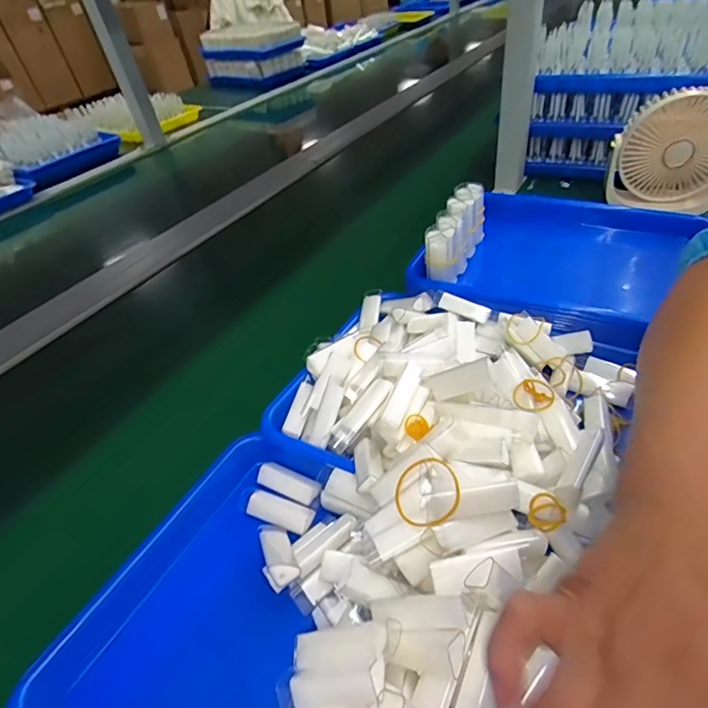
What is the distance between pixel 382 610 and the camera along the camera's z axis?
0.278m

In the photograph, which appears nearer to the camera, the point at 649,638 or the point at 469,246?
the point at 649,638

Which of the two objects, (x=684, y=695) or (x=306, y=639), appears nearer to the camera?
(x=684, y=695)

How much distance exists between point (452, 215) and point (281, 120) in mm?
1354

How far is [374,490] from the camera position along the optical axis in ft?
1.110

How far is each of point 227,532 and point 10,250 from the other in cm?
97.3

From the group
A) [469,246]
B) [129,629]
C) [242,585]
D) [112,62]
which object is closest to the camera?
[129,629]

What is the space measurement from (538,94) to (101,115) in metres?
1.110

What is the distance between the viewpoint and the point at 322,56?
64.92 inches

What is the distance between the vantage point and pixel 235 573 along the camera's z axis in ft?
1.349

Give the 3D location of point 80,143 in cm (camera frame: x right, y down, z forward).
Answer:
(-63.2, -49.3, 113.5)

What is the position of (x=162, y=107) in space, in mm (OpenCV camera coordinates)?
(-492, -643, 1247)

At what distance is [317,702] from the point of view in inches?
10.38

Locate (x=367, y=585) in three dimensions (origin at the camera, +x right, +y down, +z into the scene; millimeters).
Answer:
(10, 148, 296)

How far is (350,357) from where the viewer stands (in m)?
0.437

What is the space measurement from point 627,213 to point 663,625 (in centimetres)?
58.1

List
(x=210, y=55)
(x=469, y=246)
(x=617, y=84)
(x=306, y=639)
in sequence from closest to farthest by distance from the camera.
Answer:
(x=306, y=639) < (x=469, y=246) < (x=617, y=84) < (x=210, y=55)

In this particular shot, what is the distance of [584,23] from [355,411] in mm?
940

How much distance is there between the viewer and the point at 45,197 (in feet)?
3.440

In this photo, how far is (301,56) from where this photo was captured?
61.42 inches

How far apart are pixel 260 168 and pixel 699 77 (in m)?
1.954

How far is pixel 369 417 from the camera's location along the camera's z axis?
395mm

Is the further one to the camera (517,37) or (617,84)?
(617,84)
